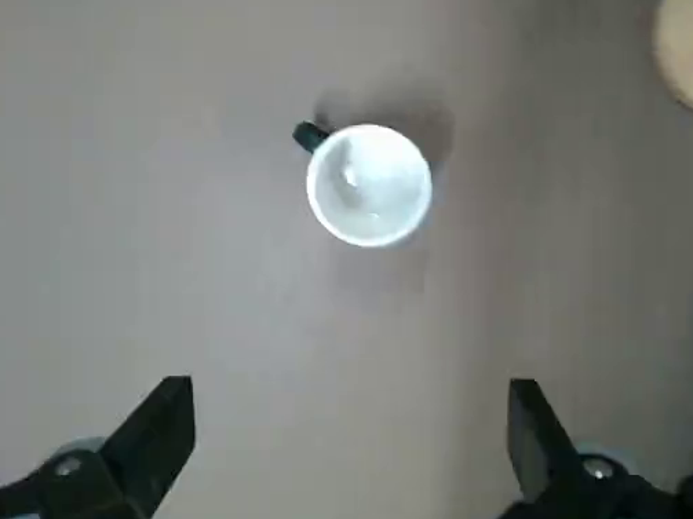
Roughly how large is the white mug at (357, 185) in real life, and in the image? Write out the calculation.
True span ≈ 10.2 cm
Endpoints: (306, 185), (431, 185)
Span in the image = 431 − 306 = 125 px
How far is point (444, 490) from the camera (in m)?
0.55
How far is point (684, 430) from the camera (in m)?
0.54
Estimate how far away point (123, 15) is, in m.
0.48
